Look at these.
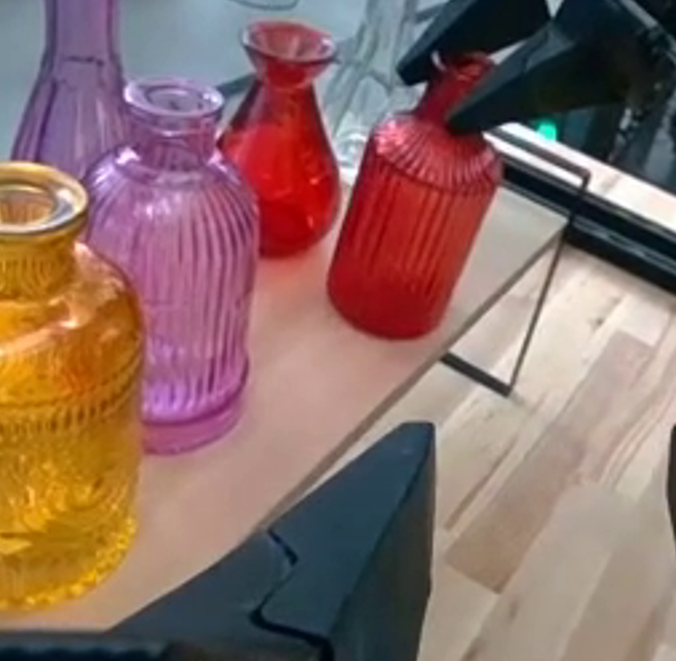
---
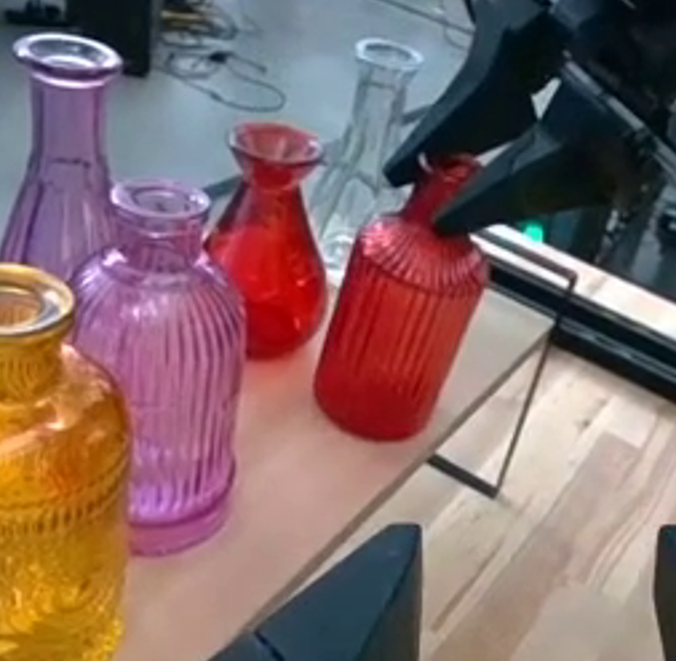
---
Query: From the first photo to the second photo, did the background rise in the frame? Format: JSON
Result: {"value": "no"}
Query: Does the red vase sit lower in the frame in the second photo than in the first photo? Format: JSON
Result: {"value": "yes"}
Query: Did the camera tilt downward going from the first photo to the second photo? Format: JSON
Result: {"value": "no"}
